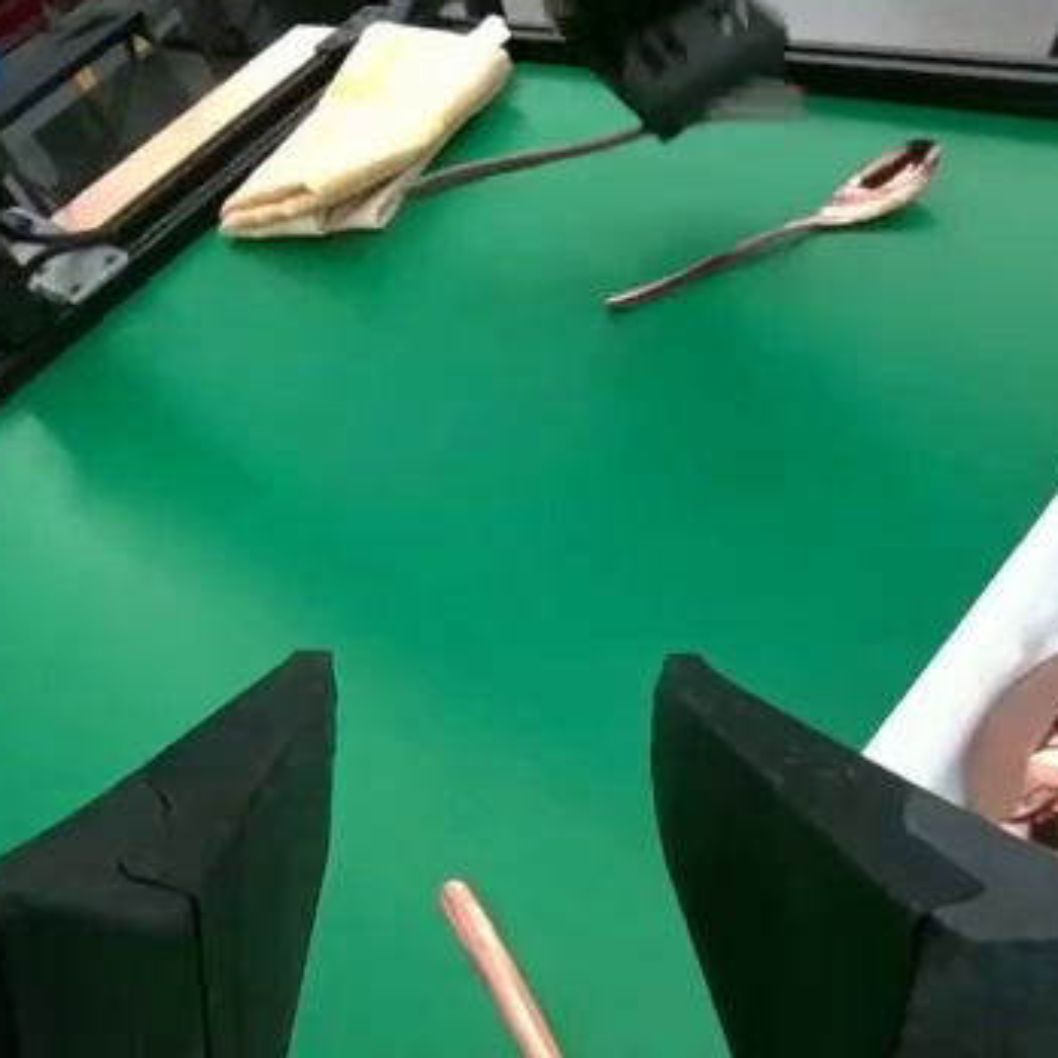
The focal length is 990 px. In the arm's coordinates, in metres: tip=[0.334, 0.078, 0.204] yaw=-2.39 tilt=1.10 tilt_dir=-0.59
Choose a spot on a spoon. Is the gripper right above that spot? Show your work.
Spoon: pixel (892, 177)
Where the gripper would land: (767, 1054)
Gap right in the image ≈ 0.135 m
Gap up in the image ≈ 0.355 m
Image right, in the arm's axes = (cos(yaw), sin(yaw)) = (cos(-2.39), sin(-2.39)) = (-0.731, -0.683)
Image up, in the arm's axes = (-sin(yaw), cos(yaw)) = (0.683, -0.731)
Move = gap right · image right + gap up · image up = 0.135 · (-0.731, -0.683) + 0.355 · (0.683, -0.731) = (0.144, -0.352) m
Target = tip + move = (0.334, 0.078) + (0.144, -0.352) = (0.478, -0.274) m
Distance to move = √(0.144² + (-0.352)²) = 0.380 m
Lined up (within 0.02 m)? 0.380 ≥ 0.02, so no
